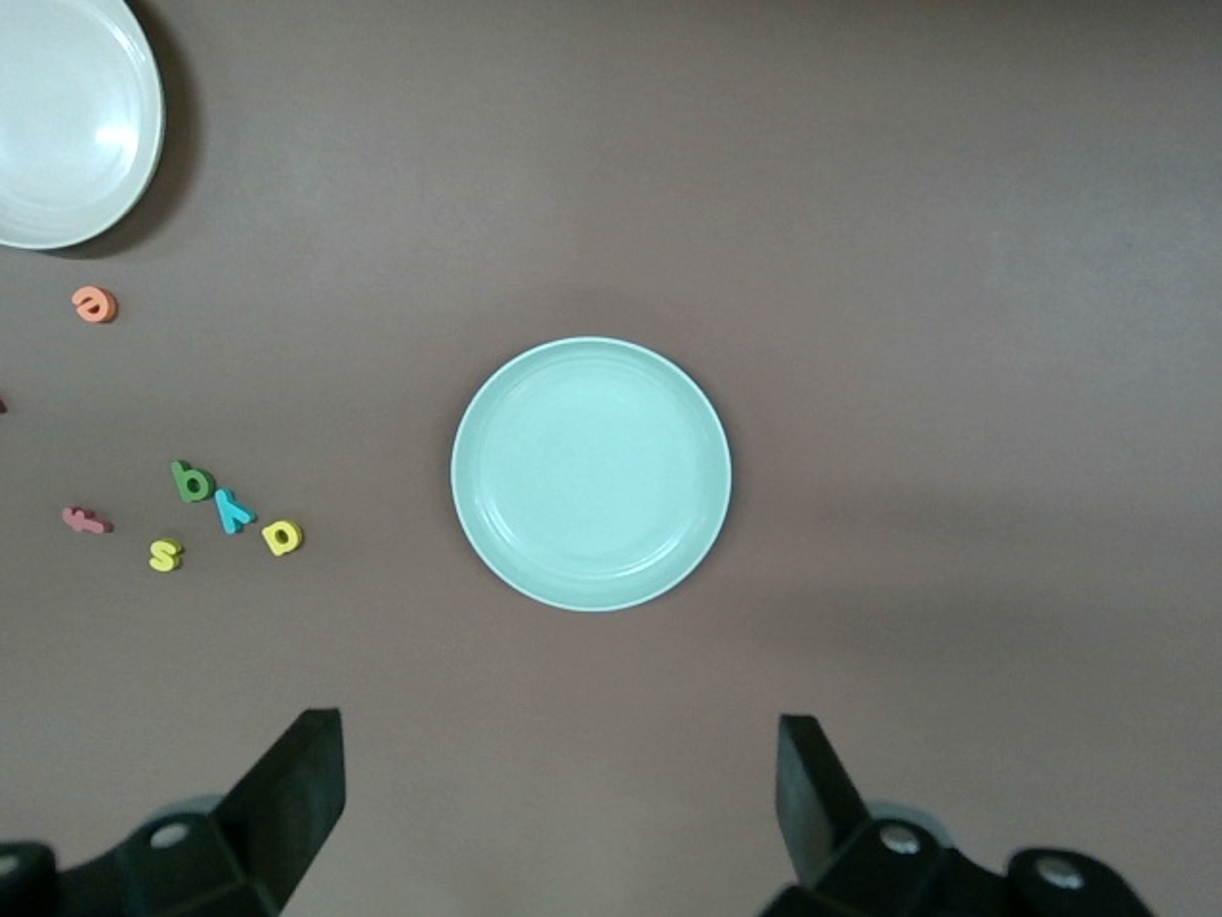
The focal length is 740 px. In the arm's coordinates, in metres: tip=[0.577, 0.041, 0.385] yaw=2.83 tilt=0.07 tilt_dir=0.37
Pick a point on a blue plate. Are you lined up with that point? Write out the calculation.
Blue plate: at (592, 453)
Where the gripper would land: (626, 457)
Gap right in the picture ~ -0.024 m
Gap up in the picture ~ 0.003 m
Picture right, in the arm's axes = (cos(yaw), sin(yaw)) = (cos(2.83), sin(2.83)) = (-0.952, 0.307)
Picture up, in the arm's axes = (-sin(yaw), cos(yaw)) = (-0.307, -0.952)
Move = gap right * picture right + gap up * picture up = -0.024 * (-0.952, 0.307) + 0.003 * (-0.307, -0.952) = (0.022, -0.010) m
Target = tip + move = (0.577, 0.041) + (0.022, -0.010) = (0.599, 0.031) m
Length of the move = sqrt(0.022**2 + (-0.010)**2) = 0.024 m
Lined up (within 0.02 m)? 0.024 >= 0.02, so no
